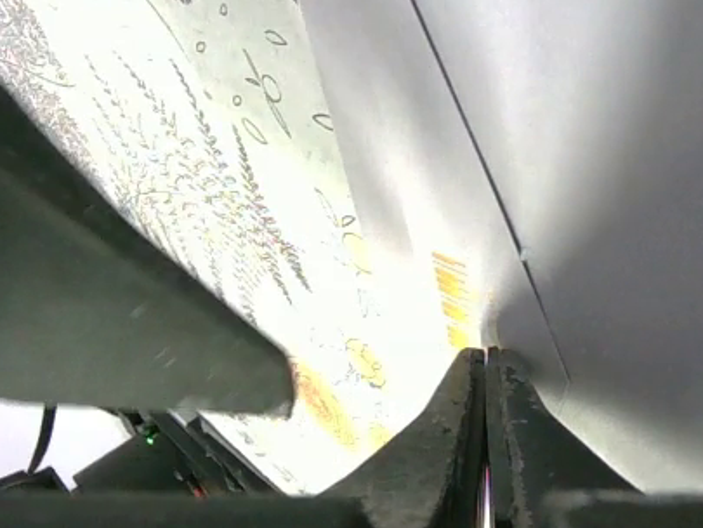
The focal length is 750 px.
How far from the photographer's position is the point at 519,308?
136 mm

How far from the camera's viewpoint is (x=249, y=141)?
0.20 meters

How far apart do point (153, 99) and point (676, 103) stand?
0.18 metres

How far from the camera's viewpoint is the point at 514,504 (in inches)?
2.93

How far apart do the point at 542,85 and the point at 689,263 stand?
0.03m

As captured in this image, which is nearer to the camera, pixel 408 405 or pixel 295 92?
pixel 295 92

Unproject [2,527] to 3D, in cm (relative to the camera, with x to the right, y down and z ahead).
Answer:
(-1.5, 1.2, 3.7)

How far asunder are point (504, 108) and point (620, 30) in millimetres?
26

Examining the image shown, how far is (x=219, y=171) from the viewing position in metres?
0.22

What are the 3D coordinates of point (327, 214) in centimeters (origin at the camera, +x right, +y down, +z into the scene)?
(-0.5, -1.2, 18.1)

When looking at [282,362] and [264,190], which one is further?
[264,190]

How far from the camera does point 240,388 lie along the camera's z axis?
0.14 meters

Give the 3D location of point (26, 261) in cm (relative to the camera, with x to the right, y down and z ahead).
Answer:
(-5.6, 0.0, 14.5)

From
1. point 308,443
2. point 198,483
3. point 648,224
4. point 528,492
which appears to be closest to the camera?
point 528,492

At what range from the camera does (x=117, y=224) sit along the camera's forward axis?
0.14 metres

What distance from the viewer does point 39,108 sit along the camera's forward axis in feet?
1.19

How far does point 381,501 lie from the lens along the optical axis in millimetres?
75

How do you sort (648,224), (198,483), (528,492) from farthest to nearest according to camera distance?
(198,483) > (648,224) > (528,492)

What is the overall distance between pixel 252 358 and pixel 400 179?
43 mm

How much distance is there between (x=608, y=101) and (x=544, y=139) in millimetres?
15

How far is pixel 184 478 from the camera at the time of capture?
529mm

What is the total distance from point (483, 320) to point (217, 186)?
0.11 m
